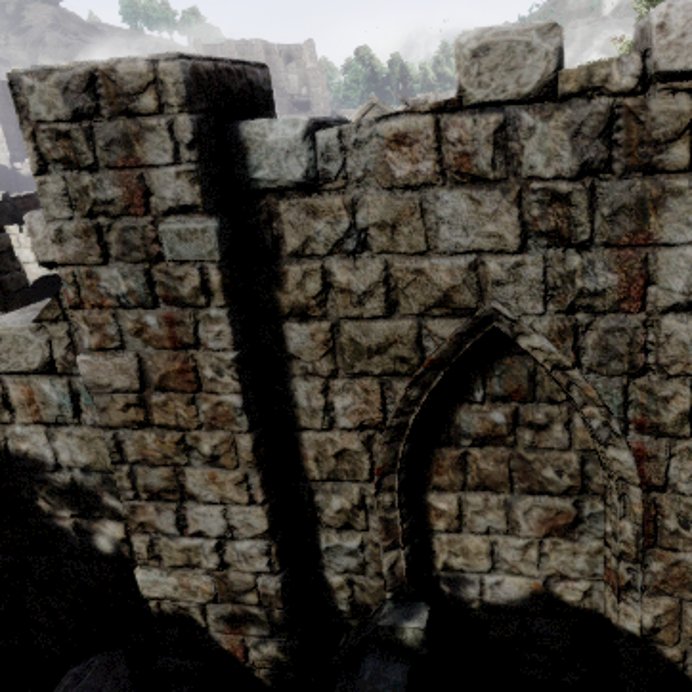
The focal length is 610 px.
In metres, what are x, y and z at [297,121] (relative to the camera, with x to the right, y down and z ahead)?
(-0.31, -1.54, 4.17)

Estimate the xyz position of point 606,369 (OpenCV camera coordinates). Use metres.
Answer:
(1.87, 0.17, 4.14)

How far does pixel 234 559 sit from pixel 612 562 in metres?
3.11

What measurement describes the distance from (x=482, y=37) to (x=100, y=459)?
4751 millimetres

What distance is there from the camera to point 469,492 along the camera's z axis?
17.1ft

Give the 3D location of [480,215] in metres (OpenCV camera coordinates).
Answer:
(0.93, -0.90, 4.03)

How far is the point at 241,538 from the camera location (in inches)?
209

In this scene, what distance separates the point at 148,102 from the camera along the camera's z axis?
4127 mm

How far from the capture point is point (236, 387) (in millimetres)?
4759

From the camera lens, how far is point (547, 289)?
160 inches

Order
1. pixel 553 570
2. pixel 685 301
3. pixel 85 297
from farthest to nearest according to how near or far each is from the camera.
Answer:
pixel 553 570 → pixel 85 297 → pixel 685 301

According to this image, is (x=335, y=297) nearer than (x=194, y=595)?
Yes

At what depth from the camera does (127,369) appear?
497 centimetres

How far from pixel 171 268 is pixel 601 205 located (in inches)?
118

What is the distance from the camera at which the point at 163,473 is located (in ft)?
17.3

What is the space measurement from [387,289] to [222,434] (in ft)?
5.60

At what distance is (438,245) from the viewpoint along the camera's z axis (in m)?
4.21

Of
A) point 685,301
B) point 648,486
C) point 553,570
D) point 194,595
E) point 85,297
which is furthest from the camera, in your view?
point 194,595

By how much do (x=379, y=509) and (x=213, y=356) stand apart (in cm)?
184

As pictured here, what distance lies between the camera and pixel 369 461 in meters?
5.07

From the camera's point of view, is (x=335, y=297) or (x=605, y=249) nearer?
(x=605, y=249)

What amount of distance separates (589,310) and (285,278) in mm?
2234

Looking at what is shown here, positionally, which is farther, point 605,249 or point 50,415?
point 50,415
